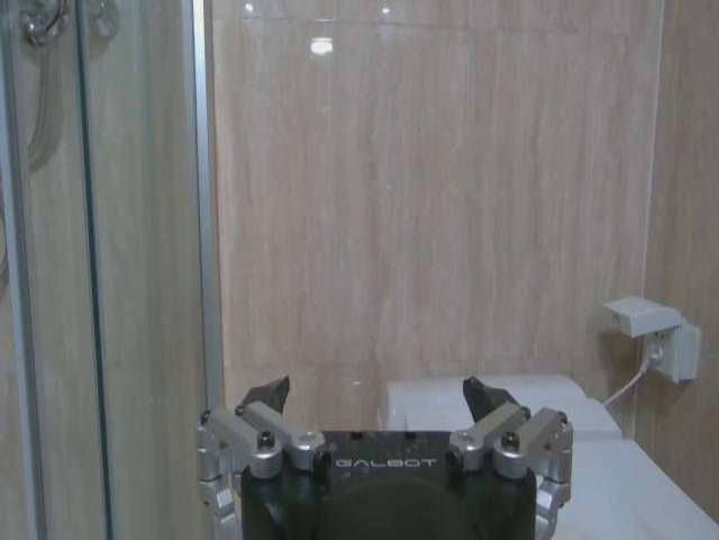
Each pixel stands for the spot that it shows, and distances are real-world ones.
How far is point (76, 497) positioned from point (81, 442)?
0.089 m

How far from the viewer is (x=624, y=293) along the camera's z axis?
90.9 centimetres

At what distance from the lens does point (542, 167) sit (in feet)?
2.825

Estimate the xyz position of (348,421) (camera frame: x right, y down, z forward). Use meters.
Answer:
(-0.036, 0.260, 0.874)

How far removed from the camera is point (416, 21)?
807mm

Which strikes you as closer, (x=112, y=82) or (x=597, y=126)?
(x=112, y=82)

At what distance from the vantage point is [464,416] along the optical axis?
729 mm

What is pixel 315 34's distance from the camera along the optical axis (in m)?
0.791

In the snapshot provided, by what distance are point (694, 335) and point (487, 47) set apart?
2.104 ft

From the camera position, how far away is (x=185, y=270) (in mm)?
794

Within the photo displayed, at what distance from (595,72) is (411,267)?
1.813ft

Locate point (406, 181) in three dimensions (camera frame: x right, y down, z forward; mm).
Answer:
(96, -161, 836)

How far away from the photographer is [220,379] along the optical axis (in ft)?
2.717

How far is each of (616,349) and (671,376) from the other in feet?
0.471

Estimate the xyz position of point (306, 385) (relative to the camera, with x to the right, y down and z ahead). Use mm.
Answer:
(-136, 193, 860)

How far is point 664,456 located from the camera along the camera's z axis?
869 millimetres

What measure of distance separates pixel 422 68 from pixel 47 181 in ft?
2.723

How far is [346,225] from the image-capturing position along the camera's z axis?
0.834m

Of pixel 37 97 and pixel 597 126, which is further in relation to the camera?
pixel 597 126

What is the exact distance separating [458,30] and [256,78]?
455 mm
